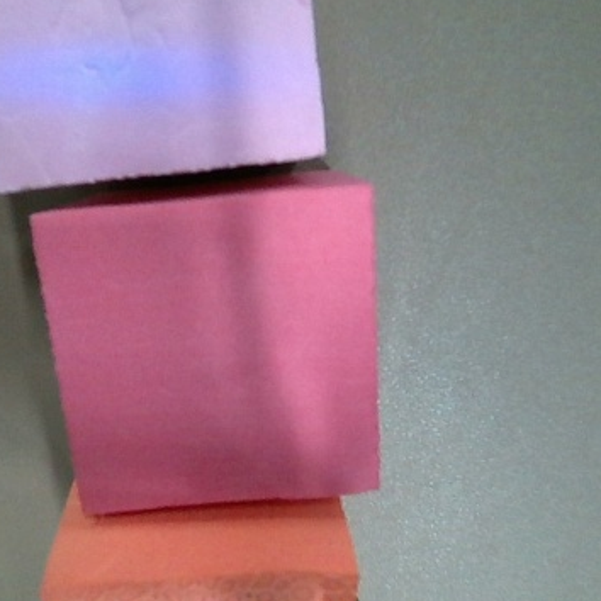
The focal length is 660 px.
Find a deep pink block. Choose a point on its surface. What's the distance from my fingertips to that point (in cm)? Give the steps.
Where the fingertips would meet: pixel (210, 594), depth ~ 16.4 cm
Deep pink block: pixel (209, 309), depth ~ 11.6 cm
Ahead = object depth - fingertip depth = 11.6 - 16.4 = -4.8 cm
Right of the fingertips ~ 0.3 cm
Down from the fingertips ~ -6.8 cm
Straight-line distance = sqrt(ahead**2 + right**2 + down**2) = sqrt((-4.8)**2 + 0.3**2 + (-6.8)**2) = 8.3 cm
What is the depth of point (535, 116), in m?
0.16
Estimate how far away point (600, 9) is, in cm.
15.6
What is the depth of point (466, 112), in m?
0.16
